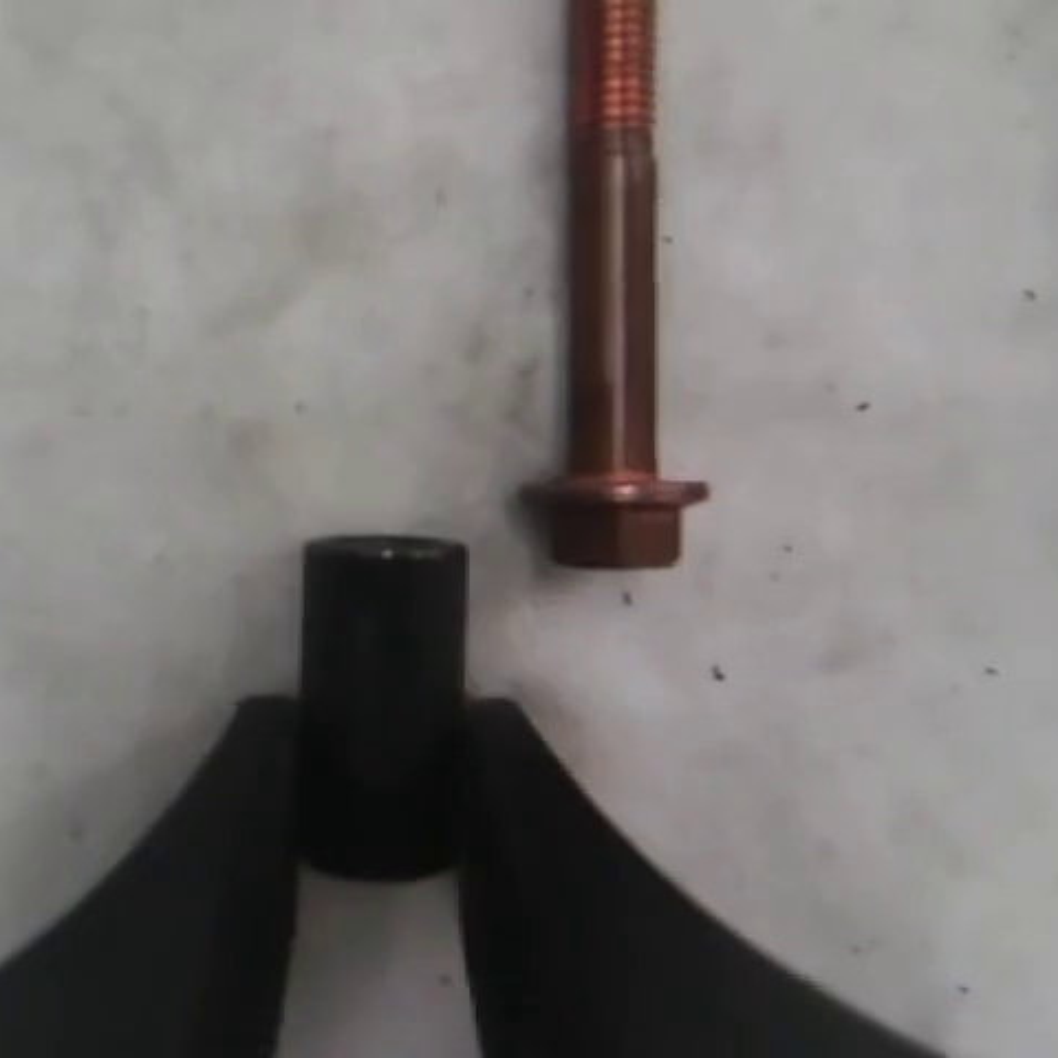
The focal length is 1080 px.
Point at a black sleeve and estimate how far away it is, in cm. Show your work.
Pixel: (384, 662)
Opposite edges: (301, 707), (464, 709)
Size in pixels = sqrt((464 - 301)^2 + (709 - 707)^2) = 163 px
True size: about 1.7 cm
Distance = focal length * true size / size in pixels = 1080 * 1.7 / 163 = 11.3 cm
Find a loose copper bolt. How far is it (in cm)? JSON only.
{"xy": [611, 285], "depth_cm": 12.1}
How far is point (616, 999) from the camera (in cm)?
6.6
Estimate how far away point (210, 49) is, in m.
0.120
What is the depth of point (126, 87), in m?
0.118
